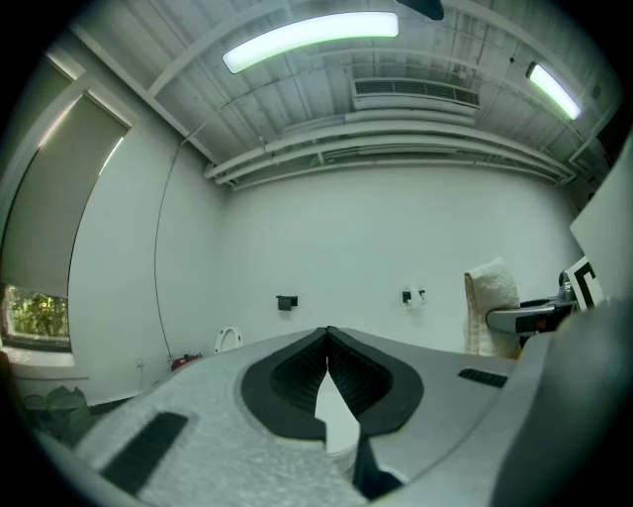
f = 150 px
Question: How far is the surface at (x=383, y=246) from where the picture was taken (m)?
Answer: 1.326 m.

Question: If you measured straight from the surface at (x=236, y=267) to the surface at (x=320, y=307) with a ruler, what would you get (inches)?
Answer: 42.6 in.

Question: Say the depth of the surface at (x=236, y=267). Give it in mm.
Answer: 1621 mm.

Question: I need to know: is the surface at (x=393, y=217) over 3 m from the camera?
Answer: No.

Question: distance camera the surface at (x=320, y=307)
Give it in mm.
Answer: 1322 mm.

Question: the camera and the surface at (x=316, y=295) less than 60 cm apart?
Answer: No.

